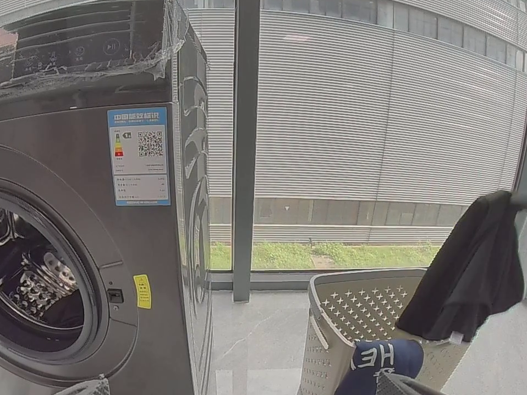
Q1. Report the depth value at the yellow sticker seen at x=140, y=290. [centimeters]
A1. 36.7 centimeters

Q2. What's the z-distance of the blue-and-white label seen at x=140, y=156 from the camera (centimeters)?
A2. 29.7 centimeters

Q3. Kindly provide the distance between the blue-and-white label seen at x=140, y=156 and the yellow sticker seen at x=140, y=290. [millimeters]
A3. 175 millimeters

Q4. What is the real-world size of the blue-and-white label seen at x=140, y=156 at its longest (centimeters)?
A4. 10.8 centimeters

